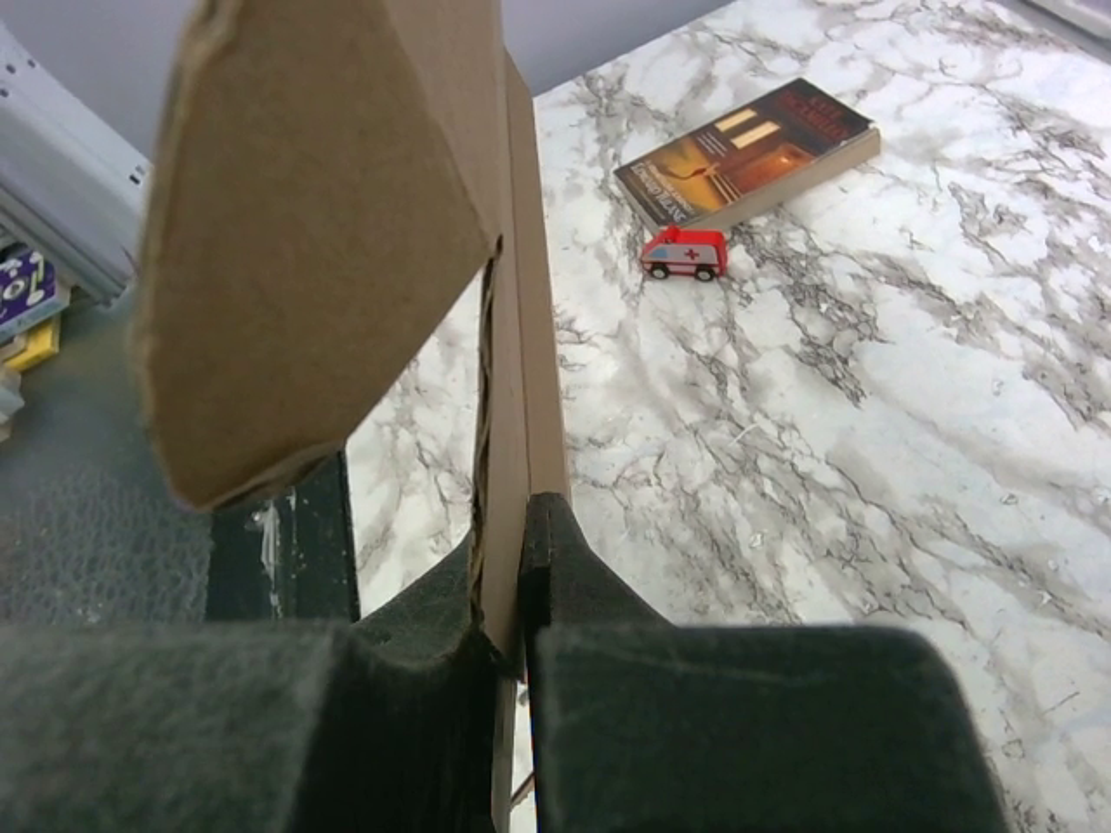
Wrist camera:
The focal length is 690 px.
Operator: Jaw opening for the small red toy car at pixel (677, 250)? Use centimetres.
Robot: About 3.6 centimetres.
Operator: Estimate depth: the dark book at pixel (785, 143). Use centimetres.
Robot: I'd say 58.7 centimetres.
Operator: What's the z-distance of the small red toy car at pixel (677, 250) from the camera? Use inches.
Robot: About 21.4 inches from the camera.
